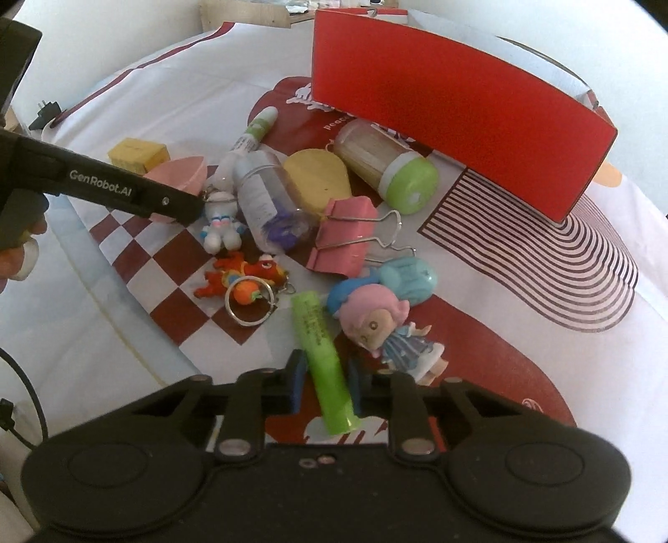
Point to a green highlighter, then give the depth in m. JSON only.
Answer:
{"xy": [321, 359], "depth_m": 0.146}

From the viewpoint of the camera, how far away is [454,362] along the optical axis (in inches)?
6.64

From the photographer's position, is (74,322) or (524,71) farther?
(74,322)

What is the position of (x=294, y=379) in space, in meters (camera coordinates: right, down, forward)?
(-0.012, 0.032, 0.102)

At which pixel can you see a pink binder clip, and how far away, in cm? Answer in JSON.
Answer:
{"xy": [346, 233], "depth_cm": 18.5}

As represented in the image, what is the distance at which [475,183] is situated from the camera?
0.246m

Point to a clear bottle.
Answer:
(267, 201)

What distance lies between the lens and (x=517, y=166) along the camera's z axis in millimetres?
208

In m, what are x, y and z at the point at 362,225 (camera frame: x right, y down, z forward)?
(0.020, -0.036, 0.183)

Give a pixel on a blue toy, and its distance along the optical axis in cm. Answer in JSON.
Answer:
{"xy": [409, 280], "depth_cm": 17.3}

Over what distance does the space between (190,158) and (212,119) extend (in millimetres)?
122

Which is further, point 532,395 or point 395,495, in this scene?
point 532,395

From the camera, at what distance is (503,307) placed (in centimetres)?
18.7

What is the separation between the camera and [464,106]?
200 mm

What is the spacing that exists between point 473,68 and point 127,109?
46.0 cm

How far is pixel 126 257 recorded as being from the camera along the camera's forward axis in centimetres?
19.5

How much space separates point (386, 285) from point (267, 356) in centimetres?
7.7

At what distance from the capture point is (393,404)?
77 mm

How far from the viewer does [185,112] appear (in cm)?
31.1

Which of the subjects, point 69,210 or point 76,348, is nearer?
point 76,348

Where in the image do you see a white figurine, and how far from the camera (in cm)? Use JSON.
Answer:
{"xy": [221, 221], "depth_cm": 19.5}

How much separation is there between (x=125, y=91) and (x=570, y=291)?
68.8 cm

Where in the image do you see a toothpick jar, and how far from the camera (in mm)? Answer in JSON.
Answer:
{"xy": [384, 171], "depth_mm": 204}
